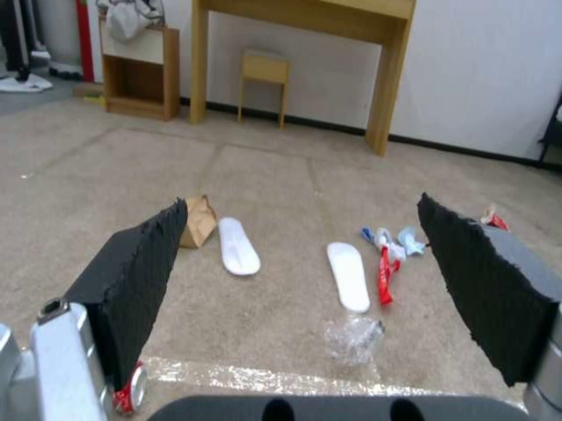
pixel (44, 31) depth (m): 2.32
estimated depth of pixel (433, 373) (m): 0.64
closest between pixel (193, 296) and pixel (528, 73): pixel (193, 296)
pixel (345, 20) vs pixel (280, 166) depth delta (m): 0.54
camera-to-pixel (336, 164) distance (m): 1.72
